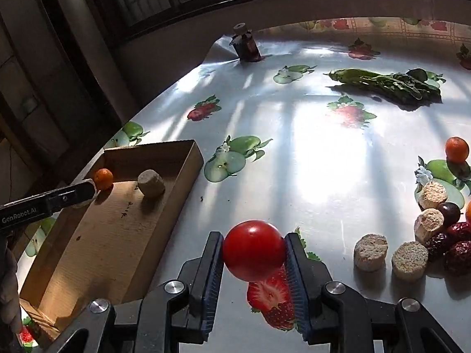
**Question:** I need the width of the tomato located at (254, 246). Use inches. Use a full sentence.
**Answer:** Measured across, the tomato located at (254, 246) comes to 1.1 inches.

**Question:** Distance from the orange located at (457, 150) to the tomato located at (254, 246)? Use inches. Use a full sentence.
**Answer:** Between the tomato located at (254, 246) and the orange located at (457, 150), the distance is 10.1 inches.

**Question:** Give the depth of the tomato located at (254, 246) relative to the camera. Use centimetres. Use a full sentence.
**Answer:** The z-distance from the camera to the tomato located at (254, 246) is 10.2 centimetres.

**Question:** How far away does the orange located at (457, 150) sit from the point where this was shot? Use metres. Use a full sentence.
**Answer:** From the viewpoint of this photo, the orange located at (457, 150) is 0.210 metres away.

